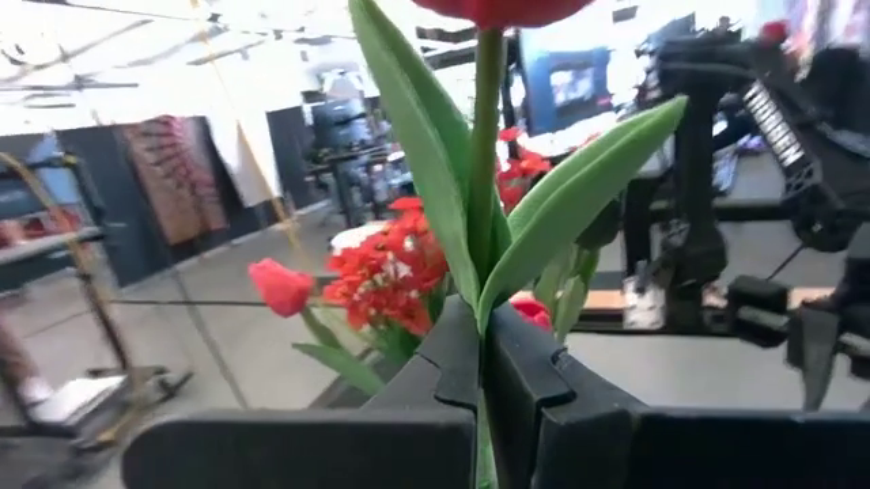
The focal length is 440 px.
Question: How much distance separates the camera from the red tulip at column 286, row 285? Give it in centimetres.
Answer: 30.9

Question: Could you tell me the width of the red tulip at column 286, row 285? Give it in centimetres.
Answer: 2.8

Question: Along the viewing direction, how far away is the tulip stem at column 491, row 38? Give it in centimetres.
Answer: 8.4

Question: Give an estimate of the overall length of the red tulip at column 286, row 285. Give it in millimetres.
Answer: 40

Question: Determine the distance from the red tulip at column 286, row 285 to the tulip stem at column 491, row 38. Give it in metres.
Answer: 0.263

